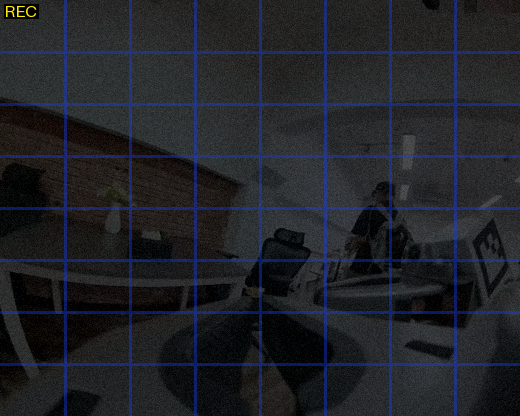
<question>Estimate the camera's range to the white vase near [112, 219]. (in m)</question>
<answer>Roughly 0.83 metres from the viewpoint.</answer>
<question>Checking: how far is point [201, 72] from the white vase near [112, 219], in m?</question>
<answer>My estimate is 1.45 metres.</answer>
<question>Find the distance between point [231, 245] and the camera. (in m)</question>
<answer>It's roughly 1.62 metres from the lens.</answer>
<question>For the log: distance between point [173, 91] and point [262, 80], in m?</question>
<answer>Best guess: 1.18 metres.</answer>
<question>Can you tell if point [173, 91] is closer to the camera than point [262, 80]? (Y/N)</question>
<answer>Y</answer>
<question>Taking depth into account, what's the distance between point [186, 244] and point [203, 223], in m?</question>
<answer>Estimated: 0.40 metres.</answer>
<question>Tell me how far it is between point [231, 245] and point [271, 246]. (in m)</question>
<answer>My estimate is 0.42 metres.</answer>
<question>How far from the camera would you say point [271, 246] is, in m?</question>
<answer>That's 1.68 metres.</answer>
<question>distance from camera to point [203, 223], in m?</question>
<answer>1.54 metres or so.</answer>
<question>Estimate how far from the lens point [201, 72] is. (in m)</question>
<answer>Around 1.22 metres.</answer>
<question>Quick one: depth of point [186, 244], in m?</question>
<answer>1.16 metres.</answer>
